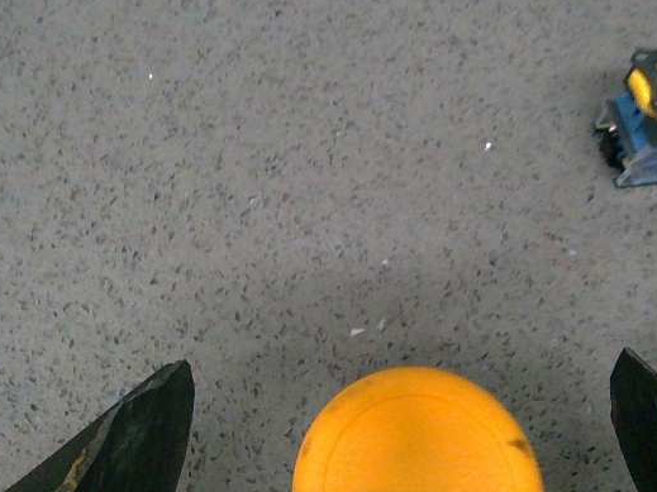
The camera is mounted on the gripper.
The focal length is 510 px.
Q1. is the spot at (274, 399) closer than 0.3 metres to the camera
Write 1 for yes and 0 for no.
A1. 1

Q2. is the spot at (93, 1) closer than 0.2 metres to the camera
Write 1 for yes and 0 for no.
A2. 0

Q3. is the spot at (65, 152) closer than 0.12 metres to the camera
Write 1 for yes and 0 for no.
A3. 0

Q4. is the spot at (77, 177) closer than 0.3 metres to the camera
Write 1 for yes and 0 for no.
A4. 1

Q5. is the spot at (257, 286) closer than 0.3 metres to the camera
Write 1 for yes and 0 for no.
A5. 1

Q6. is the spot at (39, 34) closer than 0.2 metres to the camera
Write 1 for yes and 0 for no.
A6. 0

